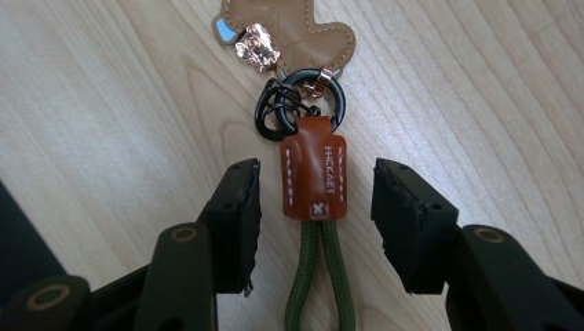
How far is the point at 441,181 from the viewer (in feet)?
0.412

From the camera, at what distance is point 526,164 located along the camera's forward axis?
0.405ft

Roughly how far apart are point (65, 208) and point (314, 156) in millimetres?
114

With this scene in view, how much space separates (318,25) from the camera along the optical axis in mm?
121

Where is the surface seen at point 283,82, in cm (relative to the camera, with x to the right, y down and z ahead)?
(-0.3, -3.2, 11.6)

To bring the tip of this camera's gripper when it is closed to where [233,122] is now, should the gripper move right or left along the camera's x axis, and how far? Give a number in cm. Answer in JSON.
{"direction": "left", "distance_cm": 3.3}

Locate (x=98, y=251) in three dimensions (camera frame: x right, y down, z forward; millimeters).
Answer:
(-87, 39, 133)

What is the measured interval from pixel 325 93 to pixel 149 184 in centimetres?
8.5

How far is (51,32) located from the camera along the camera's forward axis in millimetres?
127

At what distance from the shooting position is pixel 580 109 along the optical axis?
12.1 centimetres

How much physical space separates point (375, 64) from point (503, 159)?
66 millimetres

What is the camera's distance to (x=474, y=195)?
125 millimetres

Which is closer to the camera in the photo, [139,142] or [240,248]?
[240,248]

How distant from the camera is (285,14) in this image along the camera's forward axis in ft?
0.399

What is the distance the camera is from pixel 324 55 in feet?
0.397

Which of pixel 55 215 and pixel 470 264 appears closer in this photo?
pixel 470 264

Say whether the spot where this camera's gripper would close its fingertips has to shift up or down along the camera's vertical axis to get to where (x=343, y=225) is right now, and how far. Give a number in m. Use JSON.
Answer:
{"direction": "down", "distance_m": 0.019}

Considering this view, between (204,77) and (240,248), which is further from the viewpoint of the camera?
(204,77)

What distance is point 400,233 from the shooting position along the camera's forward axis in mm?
80

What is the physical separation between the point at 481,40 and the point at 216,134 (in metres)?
0.115

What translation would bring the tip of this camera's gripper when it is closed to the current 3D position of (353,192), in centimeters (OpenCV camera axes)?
(1.7, 0.5, 1.5)

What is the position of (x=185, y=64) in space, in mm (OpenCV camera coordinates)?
(-45, -42, 126)

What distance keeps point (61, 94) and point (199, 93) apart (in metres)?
0.061

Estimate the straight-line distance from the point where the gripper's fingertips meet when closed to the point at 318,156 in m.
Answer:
0.010

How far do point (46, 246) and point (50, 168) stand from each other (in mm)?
35
